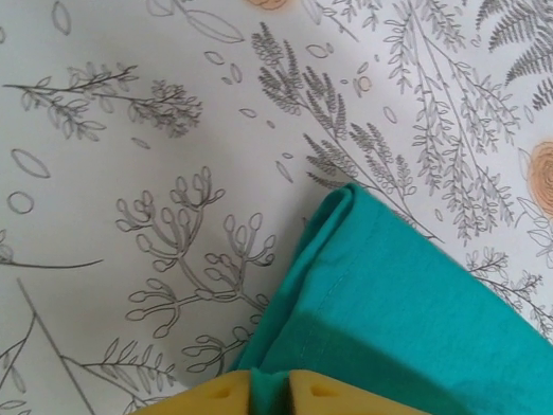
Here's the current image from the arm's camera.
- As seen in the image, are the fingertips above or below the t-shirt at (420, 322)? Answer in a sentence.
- The fingertips appear below the t-shirt at (420, 322) in the image.
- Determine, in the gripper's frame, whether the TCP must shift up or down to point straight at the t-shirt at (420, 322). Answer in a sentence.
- In the tool frame, the vertical direction toward the t-shirt at (420, 322) is down.
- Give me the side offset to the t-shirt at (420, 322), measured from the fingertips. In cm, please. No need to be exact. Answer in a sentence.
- For the fingers to line up with the t-shirt at (420, 322), the hand should shift 6 cm right.
